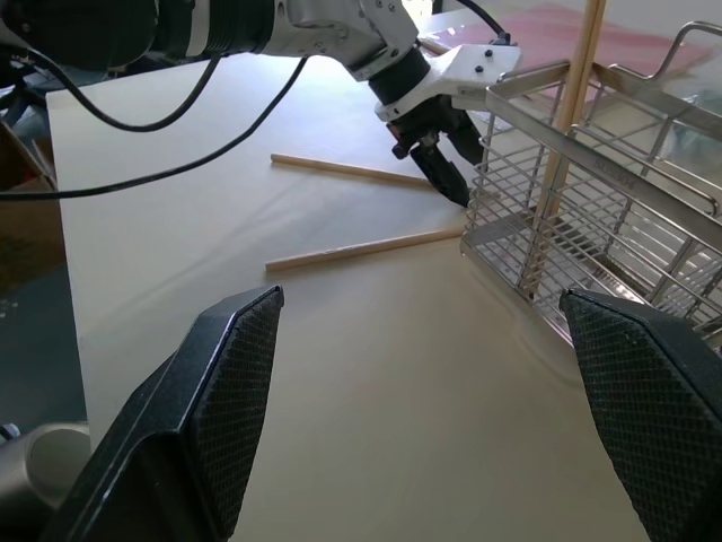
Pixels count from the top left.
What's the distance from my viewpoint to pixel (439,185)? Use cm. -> Looks like 39.9 cm.
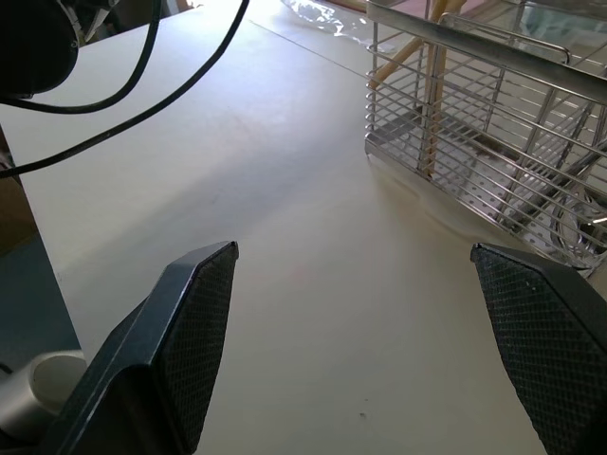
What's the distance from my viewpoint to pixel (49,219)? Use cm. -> Looks like 34.8 cm.
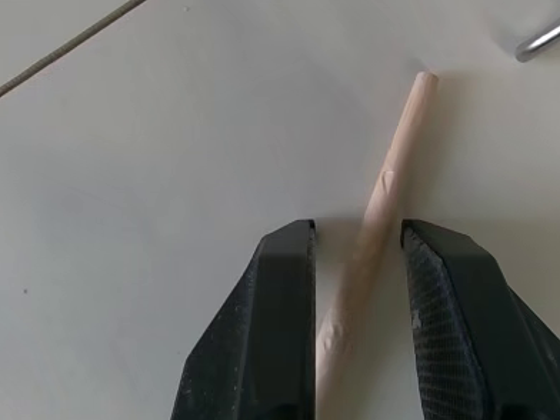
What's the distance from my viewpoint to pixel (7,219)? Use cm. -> Looks like 10.5 cm.
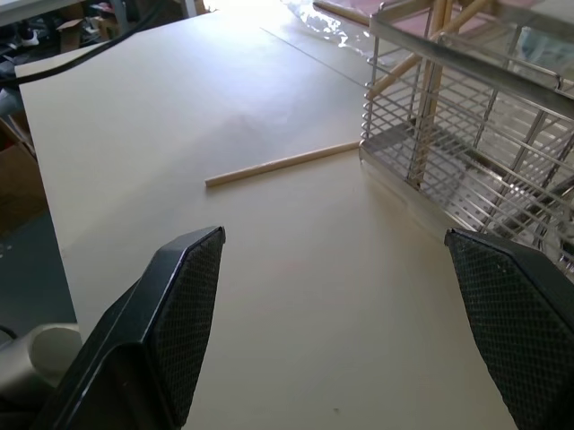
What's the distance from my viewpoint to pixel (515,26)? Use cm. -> Looks like 23.8 cm.
